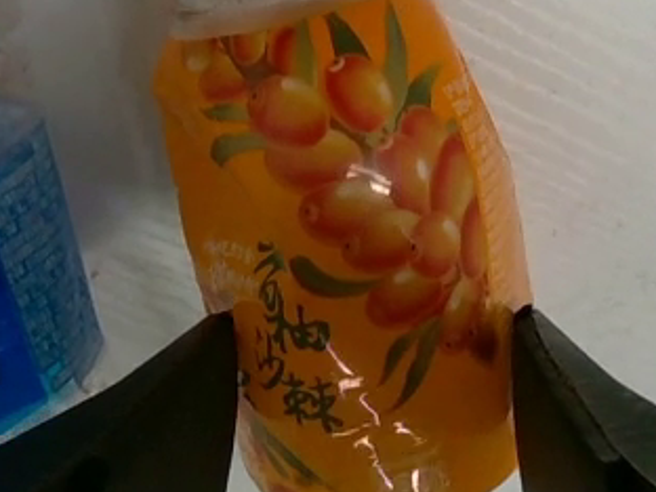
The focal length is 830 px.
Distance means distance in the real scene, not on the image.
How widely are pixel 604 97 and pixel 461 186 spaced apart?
0.071m

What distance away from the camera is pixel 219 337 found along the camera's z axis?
0.134 meters

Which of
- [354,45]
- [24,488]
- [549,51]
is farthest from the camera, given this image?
[549,51]

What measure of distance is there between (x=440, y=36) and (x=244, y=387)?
6.5cm

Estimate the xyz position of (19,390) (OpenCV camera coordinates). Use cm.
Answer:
(-4.8, 2.3, 13.6)

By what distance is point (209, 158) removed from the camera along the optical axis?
126 mm

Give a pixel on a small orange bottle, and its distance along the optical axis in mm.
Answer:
[339,217], 123 mm

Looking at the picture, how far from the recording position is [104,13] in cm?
16.1

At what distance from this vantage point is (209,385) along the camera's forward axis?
126mm

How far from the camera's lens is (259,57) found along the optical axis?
11.9cm

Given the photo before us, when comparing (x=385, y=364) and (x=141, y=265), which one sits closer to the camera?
(x=385, y=364)

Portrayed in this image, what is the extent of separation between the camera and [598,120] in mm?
182

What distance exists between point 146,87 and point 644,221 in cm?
11.9

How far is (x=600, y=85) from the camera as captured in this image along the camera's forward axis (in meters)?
0.178

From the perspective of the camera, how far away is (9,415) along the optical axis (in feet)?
0.444

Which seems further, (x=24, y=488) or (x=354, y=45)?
(x=354, y=45)

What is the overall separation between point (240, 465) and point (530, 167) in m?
0.102

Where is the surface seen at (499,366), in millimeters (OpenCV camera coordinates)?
(29, 20, 139)
